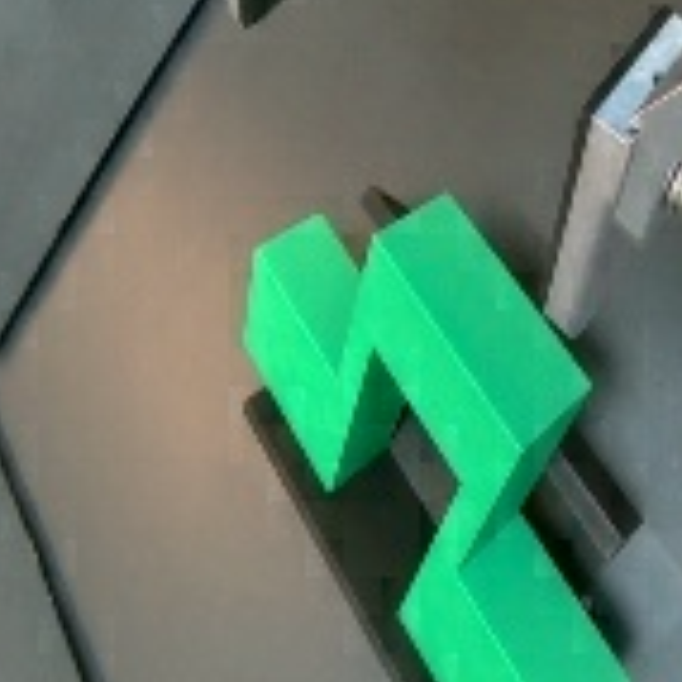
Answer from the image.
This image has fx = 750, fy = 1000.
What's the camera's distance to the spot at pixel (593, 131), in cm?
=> 10.1 centimeters
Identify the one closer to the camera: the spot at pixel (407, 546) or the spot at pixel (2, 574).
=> The spot at pixel (407, 546)
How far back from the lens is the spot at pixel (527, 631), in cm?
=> 22.5 centimeters
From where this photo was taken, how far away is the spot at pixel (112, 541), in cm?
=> 37.4 centimeters
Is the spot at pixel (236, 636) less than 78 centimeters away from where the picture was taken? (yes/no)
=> Yes
